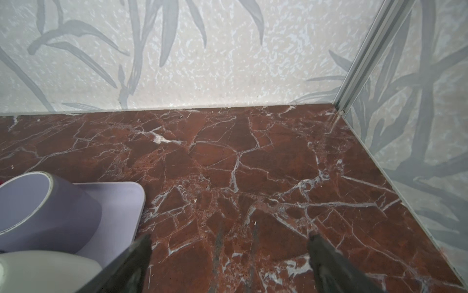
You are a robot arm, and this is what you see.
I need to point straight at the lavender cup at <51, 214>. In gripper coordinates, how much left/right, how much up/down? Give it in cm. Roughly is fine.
left: 20 and down: 6
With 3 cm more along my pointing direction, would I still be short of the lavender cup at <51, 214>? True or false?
True
